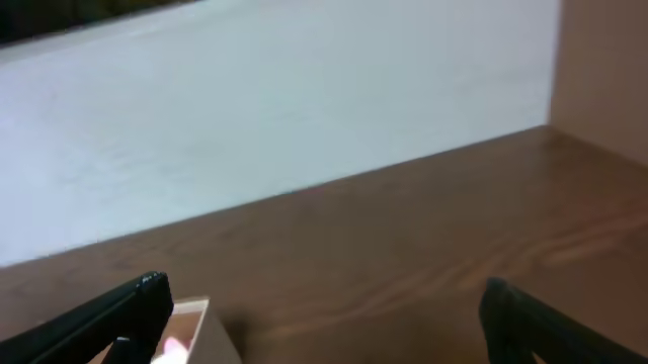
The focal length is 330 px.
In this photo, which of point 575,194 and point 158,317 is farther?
point 575,194

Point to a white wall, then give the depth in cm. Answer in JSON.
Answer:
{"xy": [284, 101], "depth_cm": 59.9}

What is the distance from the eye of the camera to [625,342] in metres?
0.293

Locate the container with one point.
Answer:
(192, 319)

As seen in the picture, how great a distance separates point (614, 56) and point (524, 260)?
1.320 feet

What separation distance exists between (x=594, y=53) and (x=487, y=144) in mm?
226

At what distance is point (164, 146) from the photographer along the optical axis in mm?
604

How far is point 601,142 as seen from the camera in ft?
1.919

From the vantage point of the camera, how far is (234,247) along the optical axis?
0.553m

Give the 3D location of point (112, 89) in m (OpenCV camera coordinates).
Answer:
(-0.352, -0.154, 0.551)

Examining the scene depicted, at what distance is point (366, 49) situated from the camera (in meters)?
0.580

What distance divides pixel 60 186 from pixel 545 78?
96.8 cm

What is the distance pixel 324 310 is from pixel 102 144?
0.494 m

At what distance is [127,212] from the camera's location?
652mm

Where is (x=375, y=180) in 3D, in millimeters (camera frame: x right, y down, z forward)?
(107, 0, 651)

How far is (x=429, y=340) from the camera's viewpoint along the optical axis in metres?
0.334

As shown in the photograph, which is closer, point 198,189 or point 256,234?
point 256,234

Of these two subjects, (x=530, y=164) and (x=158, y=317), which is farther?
(x=530, y=164)

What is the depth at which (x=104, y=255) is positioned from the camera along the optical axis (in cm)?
61.6
